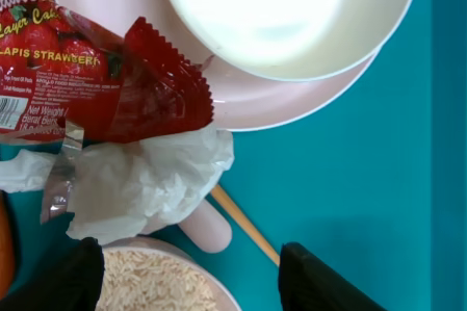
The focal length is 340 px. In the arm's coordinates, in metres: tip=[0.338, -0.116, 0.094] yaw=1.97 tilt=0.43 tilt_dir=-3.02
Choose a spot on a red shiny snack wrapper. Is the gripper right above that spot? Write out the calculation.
Red shiny snack wrapper: pixel (32, 69)
Where the gripper would land: (175, 209)
Gap right in the picture ~ -0.066 m
Gap up in the picture ~ 0.062 m
Picture right, in the arm's axes = (cos(yaw), sin(yaw)) = (cos(1.97), sin(1.97)) = (-0.389, 0.921)
Picture up, in the arm's axes = (-sin(yaw), cos(yaw)) = (-0.921, -0.389)
Move = gap right * picture right + gap up * picture up = -0.066 * (-0.389, 0.921) + 0.062 * (-0.921, -0.389) = (-0.031, -0.085) m
Target = tip + move = (0.338, -0.116) + (-0.031, -0.085) = (0.307, -0.201) m
Distance to move = sqrt((-0.031)**2 + (-0.085)**2) = 0.090 m
Lined up (within 0.02 m)? 0.090 >= 0.02, so no
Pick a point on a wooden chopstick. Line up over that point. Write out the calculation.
Wooden chopstick: pixel (219, 196)
Where the gripper would land: (175, 209)
Gap right in the picture ~ 0.029 m
Gap up in the picture ~ -0.004 m
Picture right, in the arm's axes = (cos(yaw), sin(yaw)) = (cos(1.97), sin(1.97)) = (-0.389, 0.921)
Picture up, in the arm's axes = (-sin(yaw), cos(yaw)) = (-0.921, -0.389)
Move = gap right * picture right + gap up * picture up = 0.029 * (-0.389, 0.921) + (-0.004) * (-0.921, -0.389) = (-0.008, 0.028) m
Target = tip + move = (0.338, -0.116) + (-0.008, 0.028) = (0.330, -0.088) m
Distance to move = sqrt((-0.008)**2 + 0.028**2) = 0.029 m
Already lined up (within 0.02 m)? 0.029 >= 0.02, so no
